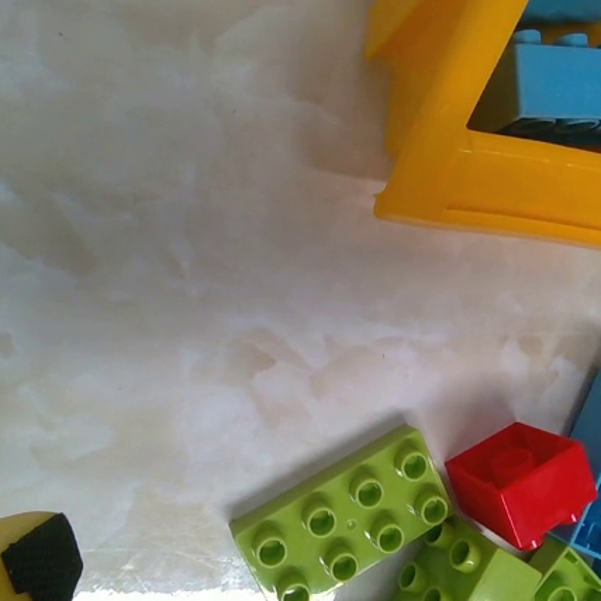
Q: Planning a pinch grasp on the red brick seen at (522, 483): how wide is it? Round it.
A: 0.04 metres
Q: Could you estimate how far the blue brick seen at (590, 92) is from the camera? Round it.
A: 0.15 metres
